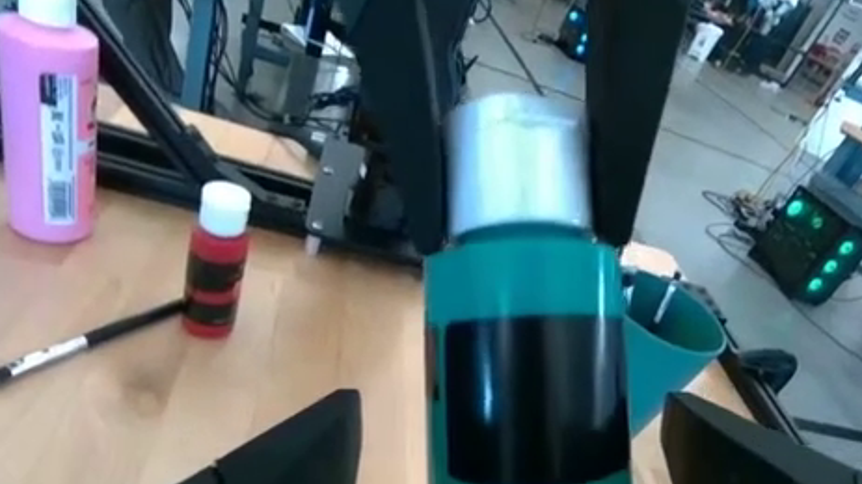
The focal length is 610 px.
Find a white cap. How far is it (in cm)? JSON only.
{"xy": [224, 196], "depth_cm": 34.6}
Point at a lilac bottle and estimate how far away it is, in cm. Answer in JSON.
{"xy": [45, 45], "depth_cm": 33.5}
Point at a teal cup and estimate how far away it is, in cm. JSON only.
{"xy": [671, 362], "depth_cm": 35.5}
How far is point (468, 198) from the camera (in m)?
0.096
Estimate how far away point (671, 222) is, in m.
3.502
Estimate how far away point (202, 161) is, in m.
0.474
